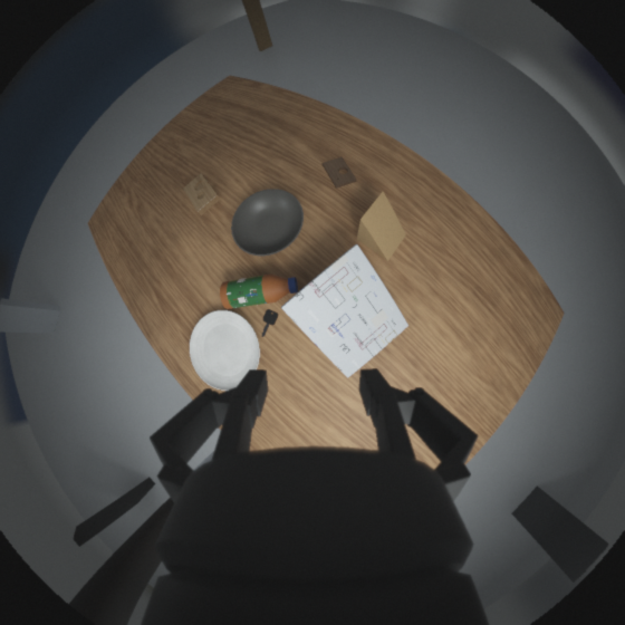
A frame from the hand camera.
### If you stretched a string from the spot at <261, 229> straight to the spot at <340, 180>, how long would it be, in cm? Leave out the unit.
20.8

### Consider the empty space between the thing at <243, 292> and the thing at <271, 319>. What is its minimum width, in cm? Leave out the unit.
1.6

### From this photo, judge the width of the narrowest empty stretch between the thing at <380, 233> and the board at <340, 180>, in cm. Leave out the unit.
9.4

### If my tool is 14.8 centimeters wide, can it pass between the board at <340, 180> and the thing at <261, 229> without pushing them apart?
Nope.

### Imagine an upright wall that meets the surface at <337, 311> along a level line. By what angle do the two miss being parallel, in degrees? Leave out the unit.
60

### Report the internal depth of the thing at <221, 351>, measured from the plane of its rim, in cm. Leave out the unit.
1.7

